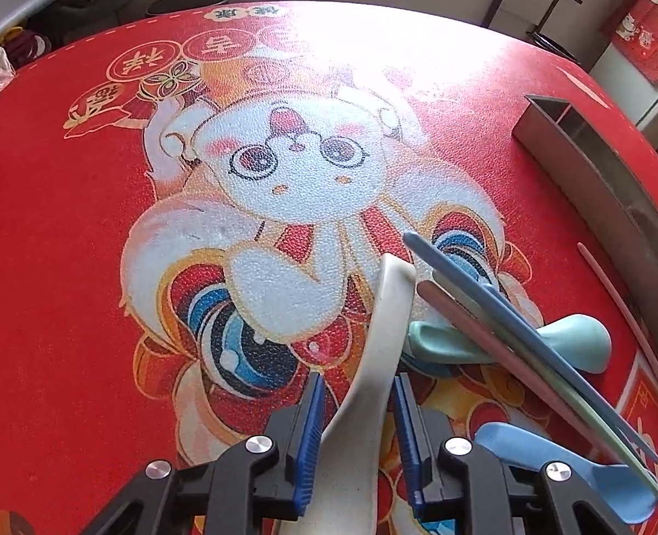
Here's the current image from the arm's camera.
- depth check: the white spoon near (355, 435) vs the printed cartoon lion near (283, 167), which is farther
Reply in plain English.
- That's the printed cartoon lion.
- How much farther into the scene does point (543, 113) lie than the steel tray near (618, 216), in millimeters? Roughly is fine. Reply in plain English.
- Depth difference is 28mm.
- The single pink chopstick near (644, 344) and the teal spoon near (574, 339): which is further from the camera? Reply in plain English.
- It's the single pink chopstick.
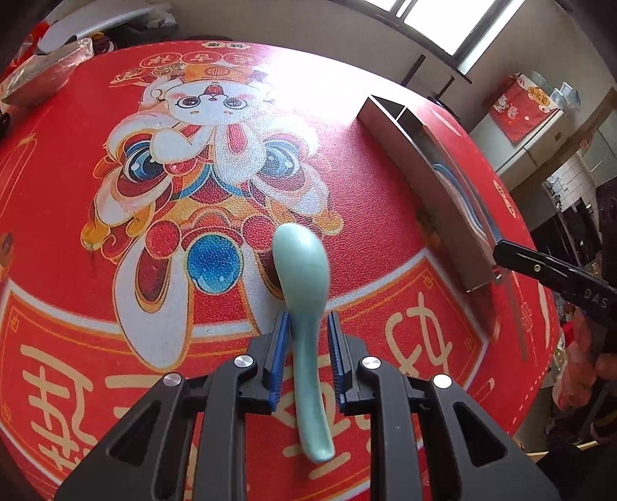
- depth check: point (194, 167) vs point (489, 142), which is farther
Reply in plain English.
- That's point (489, 142).
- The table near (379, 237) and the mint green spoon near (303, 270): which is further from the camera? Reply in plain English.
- It's the table.
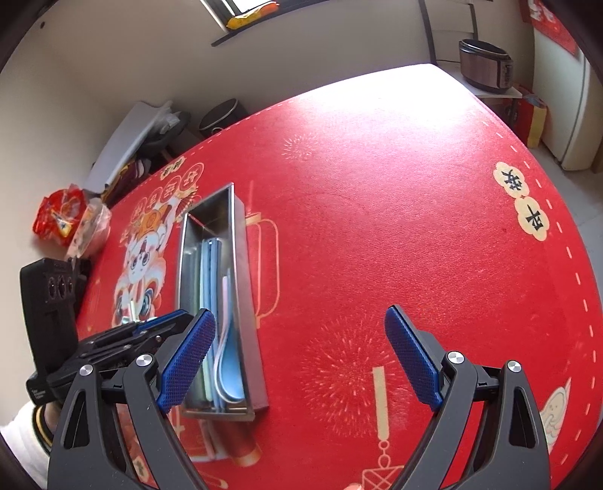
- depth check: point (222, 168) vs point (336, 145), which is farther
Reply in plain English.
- That's point (222, 168).
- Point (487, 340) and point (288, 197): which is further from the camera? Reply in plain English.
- It's point (288, 197).
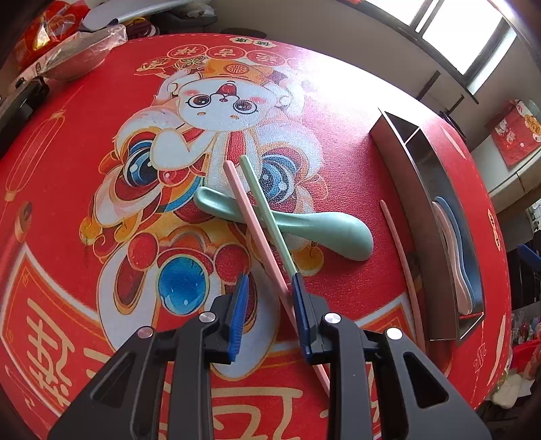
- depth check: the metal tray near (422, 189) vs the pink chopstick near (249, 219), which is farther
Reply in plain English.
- That's the metal tray.
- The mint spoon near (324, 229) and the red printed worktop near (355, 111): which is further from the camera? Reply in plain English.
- It's the red printed worktop.
